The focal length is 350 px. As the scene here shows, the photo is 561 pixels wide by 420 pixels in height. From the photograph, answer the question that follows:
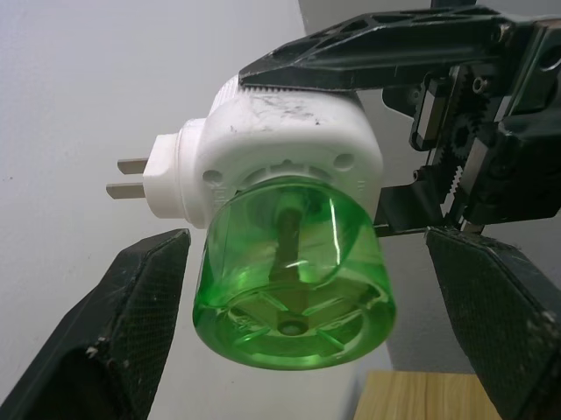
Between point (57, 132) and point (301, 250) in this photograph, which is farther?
point (57, 132)

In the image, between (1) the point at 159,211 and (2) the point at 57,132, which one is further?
(2) the point at 57,132

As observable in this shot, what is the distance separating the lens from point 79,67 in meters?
0.23

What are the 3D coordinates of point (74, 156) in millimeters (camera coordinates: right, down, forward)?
(-126, -33, 212)

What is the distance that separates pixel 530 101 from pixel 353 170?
5.5cm

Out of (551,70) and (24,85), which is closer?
(551,70)

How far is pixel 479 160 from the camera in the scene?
10.2 centimetres

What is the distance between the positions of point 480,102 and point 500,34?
0.02 meters

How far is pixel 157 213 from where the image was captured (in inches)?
3.83

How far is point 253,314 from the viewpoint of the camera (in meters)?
0.08

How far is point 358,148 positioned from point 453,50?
0.04m

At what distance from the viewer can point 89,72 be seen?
23.3 centimetres

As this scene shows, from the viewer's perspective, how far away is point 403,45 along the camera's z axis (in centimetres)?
8.9

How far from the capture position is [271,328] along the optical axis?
0.08 meters

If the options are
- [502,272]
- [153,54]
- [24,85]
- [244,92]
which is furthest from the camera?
[153,54]

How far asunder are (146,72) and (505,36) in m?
0.26

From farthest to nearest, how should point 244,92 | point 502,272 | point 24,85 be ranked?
point 24,85 > point 244,92 > point 502,272

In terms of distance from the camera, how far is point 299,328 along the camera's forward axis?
3.23 inches

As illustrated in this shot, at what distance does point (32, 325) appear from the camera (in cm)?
17.4

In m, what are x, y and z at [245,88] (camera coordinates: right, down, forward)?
(-0.009, -0.032, 0.093)

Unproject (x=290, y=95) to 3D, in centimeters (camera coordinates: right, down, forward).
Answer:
(0.3, -3.0, 9.1)

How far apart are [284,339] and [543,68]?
98 millimetres
